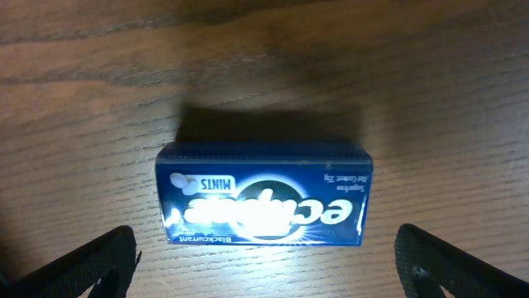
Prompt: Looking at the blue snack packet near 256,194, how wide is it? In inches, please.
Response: 1.5 in

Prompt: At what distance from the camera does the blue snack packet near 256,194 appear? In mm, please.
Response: 97 mm

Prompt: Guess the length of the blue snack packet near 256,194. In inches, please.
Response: 3.0 in

